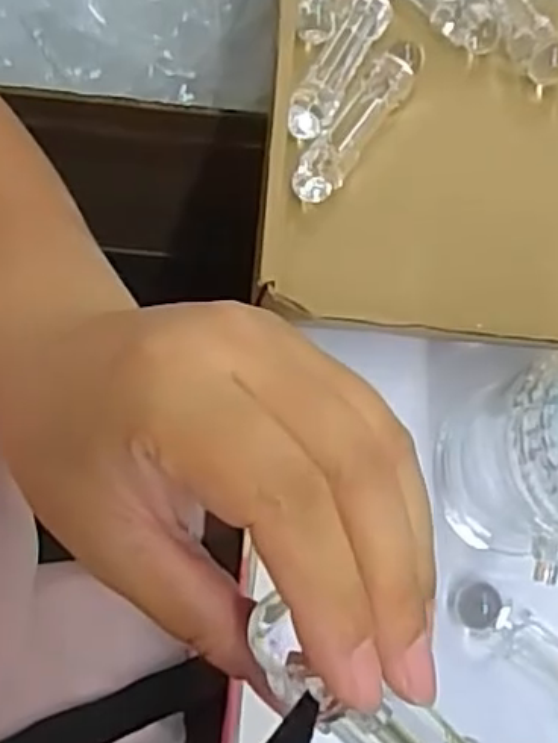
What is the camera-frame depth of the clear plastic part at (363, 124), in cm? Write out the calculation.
Edge pixels: (413, 45), (298, 201)
Physical span across the line of sight ≈ 9.4 cm
Span in the image = √((413 − 298)² + (201 − 45)²) = 194 px
Focal length ≈ 870 px
Distance = focal length × physical span / span in the image = 870 × 9.4 / 194 = 42.2 cm
